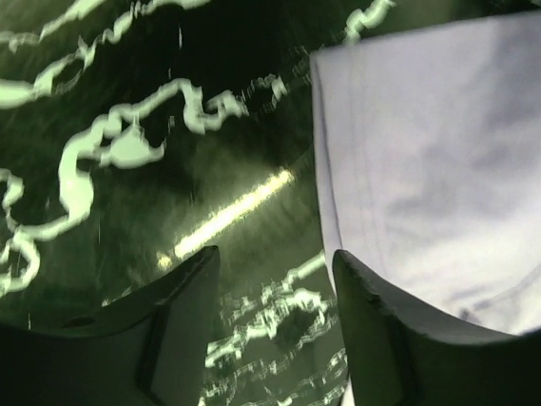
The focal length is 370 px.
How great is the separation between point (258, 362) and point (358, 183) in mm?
145

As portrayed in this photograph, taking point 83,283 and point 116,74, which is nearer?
point 116,74

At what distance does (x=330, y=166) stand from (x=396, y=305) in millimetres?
91

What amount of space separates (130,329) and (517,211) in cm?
20.1

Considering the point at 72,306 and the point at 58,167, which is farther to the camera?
the point at 72,306

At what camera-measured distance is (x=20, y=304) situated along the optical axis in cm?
16.3

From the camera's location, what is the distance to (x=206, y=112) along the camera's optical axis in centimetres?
13.9

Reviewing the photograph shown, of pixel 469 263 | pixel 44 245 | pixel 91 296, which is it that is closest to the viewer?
pixel 44 245

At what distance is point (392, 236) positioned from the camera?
0.20 m

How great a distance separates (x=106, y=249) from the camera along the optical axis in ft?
0.53

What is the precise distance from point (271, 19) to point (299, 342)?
0.20 m

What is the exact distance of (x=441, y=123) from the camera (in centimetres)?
17.0

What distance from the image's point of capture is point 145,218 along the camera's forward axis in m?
0.16

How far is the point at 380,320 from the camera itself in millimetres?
79

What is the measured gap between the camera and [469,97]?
165 millimetres

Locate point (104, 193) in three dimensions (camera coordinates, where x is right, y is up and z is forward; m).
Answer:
(-0.065, 0.004, 0.145)

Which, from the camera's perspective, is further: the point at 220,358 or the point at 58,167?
the point at 220,358

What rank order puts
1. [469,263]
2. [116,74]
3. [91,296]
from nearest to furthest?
[116,74] → [91,296] → [469,263]

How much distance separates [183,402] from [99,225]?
0.284 ft

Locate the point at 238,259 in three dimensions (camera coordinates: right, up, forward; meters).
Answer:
(-0.016, -0.028, 0.186)

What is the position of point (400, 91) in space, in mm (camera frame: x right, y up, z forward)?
(56, 47, 157)

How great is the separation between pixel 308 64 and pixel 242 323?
149mm

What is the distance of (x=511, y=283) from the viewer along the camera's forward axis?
0.24 meters
